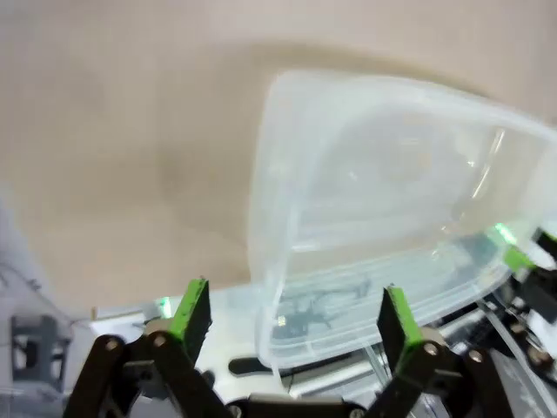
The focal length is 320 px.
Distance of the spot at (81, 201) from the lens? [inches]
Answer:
7.9
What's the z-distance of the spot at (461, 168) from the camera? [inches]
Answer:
12.7
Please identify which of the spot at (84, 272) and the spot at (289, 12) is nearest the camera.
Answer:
spot at (289, 12)
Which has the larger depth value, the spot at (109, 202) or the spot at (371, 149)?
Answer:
spot at (371, 149)
